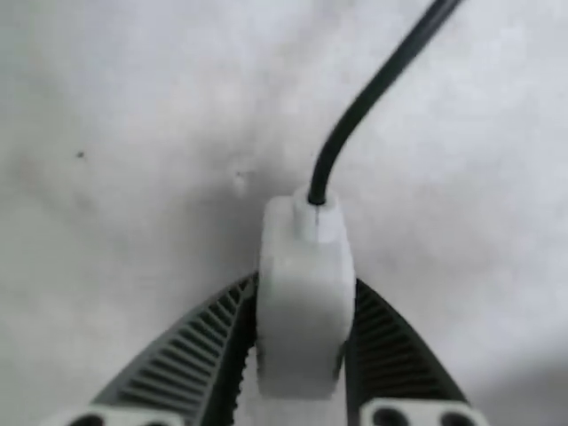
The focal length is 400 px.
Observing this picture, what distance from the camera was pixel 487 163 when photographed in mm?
98

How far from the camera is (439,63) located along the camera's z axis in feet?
0.274

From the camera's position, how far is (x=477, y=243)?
0.374ft

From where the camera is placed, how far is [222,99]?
8.9cm

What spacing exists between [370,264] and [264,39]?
0.070 meters

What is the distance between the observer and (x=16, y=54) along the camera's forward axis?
0.084m

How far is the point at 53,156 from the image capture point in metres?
0.098

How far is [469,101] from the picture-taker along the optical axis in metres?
0.089

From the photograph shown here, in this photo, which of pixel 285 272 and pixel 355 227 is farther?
pixel 355 227

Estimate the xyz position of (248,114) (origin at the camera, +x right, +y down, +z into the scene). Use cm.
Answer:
(-0.8, -2.3, 9.1)

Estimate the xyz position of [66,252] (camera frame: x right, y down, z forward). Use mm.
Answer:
(-64, 11, 118)

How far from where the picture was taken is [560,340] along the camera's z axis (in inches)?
5.56

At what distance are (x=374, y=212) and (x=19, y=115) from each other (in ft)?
0.292

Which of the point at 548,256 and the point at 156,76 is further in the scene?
the point at 548,256

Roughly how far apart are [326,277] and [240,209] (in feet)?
0.107

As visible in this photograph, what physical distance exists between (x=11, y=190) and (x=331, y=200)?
0.083m

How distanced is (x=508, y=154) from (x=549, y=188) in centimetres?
1.7

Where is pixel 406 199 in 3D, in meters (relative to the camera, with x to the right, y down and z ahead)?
(0.032, -0.004, 0.105)

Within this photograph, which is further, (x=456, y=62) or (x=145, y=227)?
(x=145, y=227)

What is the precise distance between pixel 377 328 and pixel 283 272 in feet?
0.100

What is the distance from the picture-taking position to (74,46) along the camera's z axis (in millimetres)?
83
